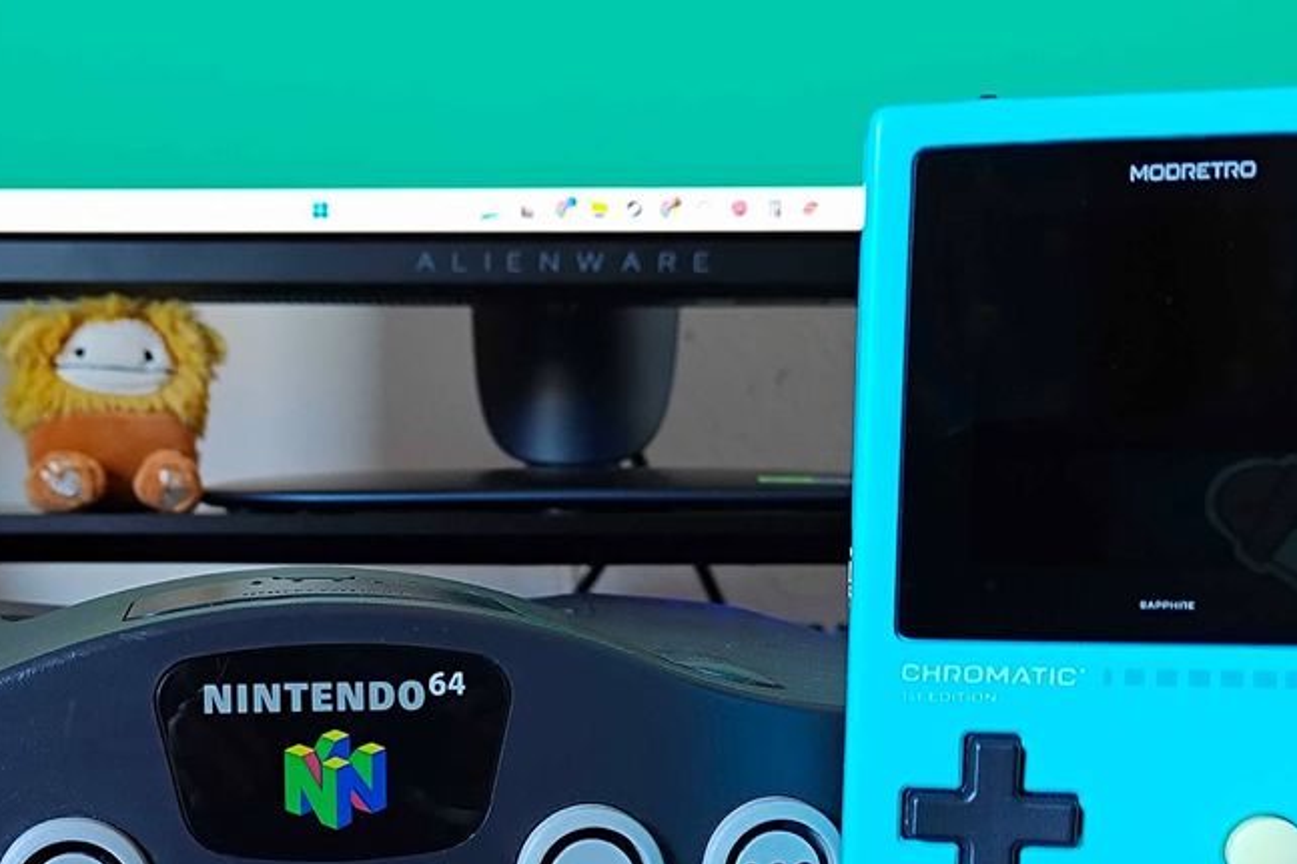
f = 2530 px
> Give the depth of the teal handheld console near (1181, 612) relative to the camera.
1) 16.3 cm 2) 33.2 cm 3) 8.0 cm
2
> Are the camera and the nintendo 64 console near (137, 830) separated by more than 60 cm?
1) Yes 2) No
2
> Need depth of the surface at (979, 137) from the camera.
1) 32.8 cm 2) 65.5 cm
1
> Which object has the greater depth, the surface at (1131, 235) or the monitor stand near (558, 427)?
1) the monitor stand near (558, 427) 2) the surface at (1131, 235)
1
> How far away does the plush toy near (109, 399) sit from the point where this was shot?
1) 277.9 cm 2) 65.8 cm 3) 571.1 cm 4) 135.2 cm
2
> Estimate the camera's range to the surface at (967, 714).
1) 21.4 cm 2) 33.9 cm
2
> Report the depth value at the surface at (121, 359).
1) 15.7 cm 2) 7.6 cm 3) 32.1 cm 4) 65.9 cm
4
